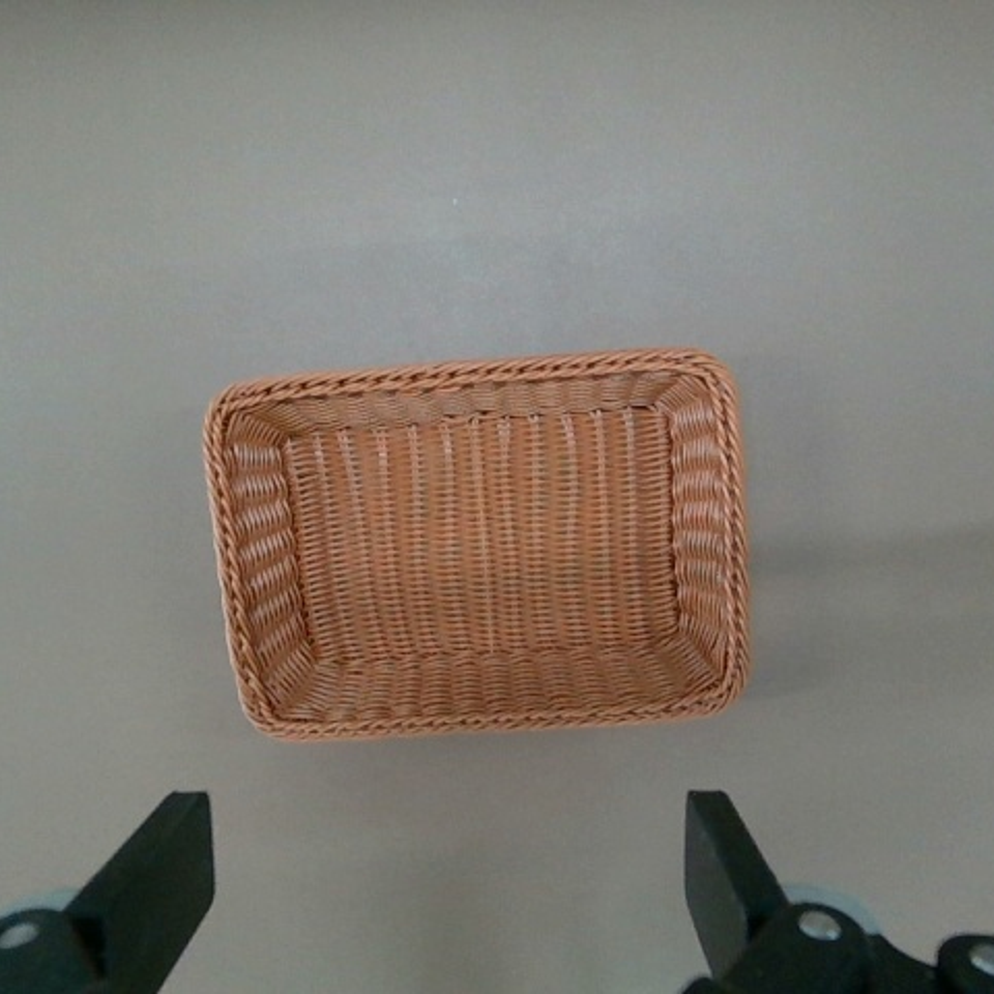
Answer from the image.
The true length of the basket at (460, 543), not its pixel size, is 13 inches.
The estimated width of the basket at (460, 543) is 9 inches.
